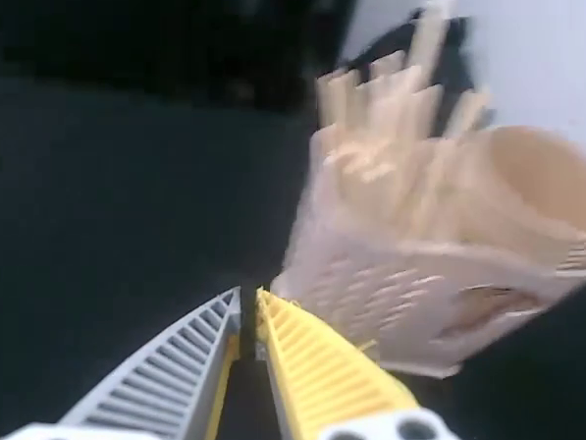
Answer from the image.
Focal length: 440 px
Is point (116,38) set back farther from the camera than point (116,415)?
Yes.
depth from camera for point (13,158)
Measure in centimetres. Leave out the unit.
40.9
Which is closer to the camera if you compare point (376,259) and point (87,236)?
point (376,259)
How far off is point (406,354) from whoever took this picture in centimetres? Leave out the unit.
33.5
